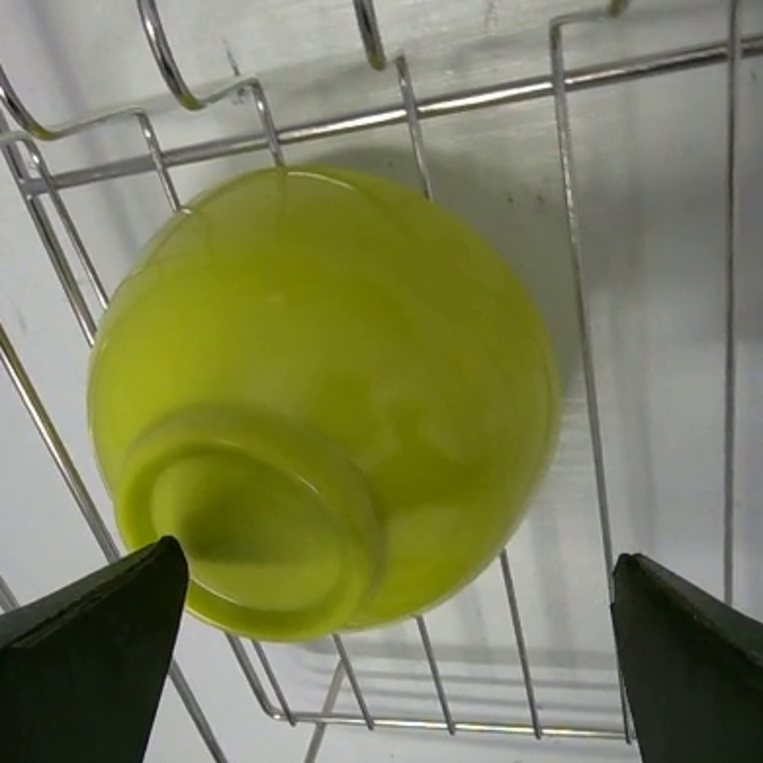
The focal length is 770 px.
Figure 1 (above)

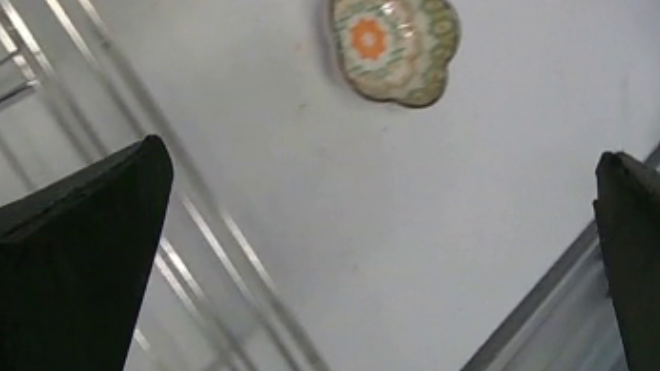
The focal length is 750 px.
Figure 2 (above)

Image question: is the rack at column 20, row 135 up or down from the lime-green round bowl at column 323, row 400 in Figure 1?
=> up
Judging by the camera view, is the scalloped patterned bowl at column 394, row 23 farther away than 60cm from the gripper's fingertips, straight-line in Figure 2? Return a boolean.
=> false
